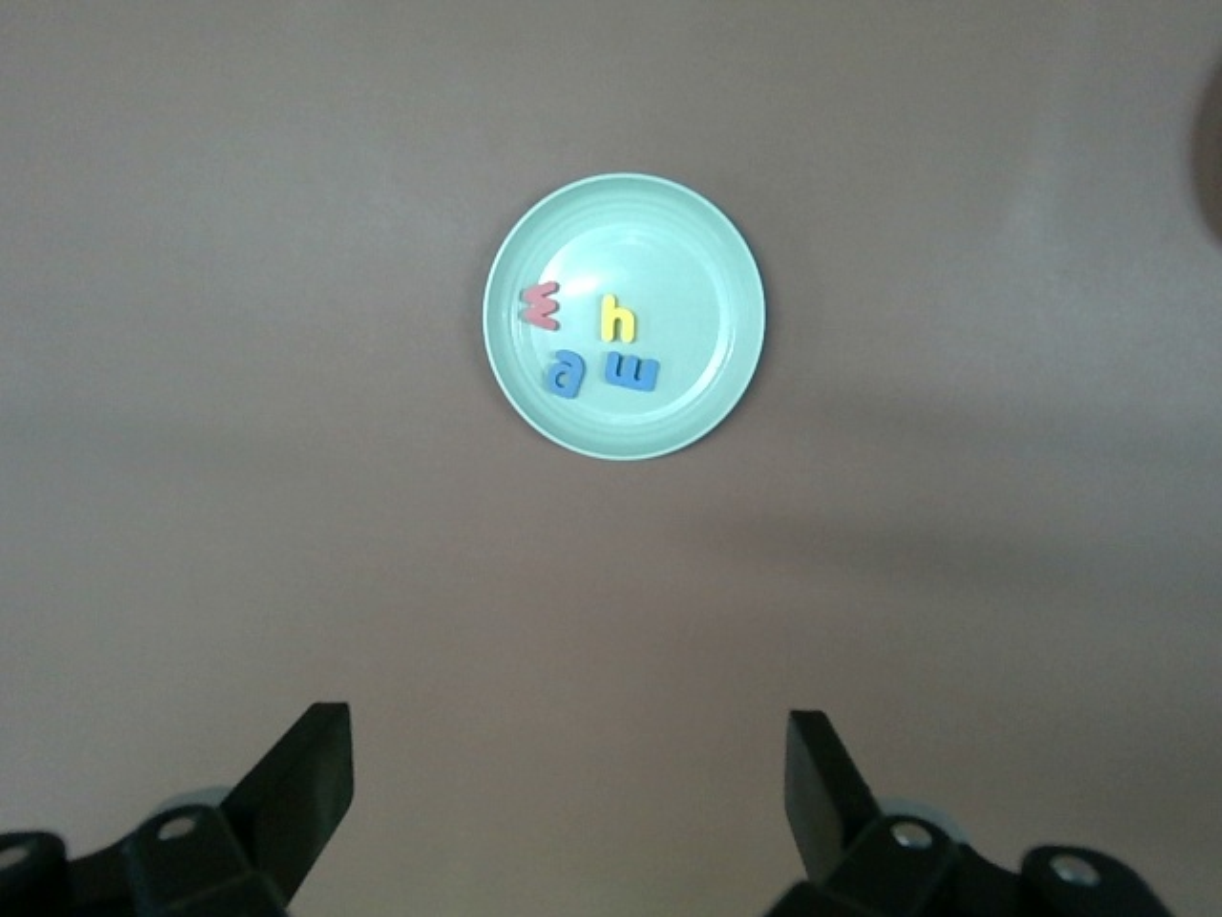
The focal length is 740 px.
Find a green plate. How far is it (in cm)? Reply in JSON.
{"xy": [711, 287], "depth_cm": 53.3}
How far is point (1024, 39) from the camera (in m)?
0.497
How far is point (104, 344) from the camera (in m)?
0.574
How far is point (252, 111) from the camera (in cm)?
53.4
